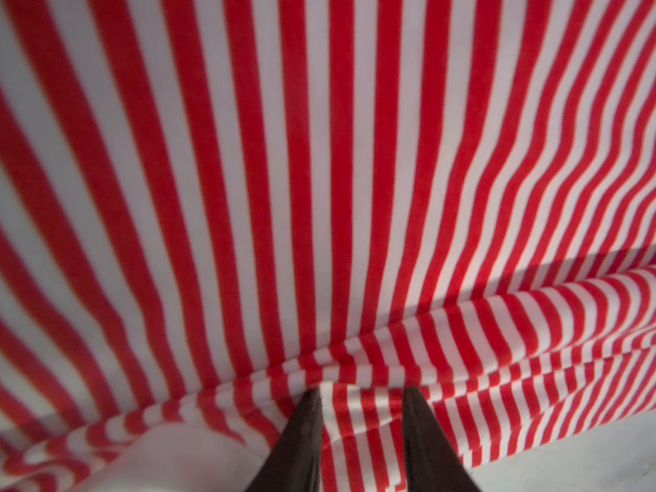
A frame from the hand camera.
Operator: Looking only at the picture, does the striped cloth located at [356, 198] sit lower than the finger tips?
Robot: No.
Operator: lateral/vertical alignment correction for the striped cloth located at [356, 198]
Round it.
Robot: Needs 0 cm left and 6 cm up to point at the striped cloth.
